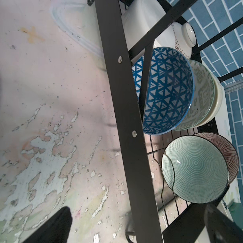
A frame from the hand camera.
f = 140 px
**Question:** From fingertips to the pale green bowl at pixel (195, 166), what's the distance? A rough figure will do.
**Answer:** 8 inches

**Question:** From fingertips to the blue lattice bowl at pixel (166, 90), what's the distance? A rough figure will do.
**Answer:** 7 inches

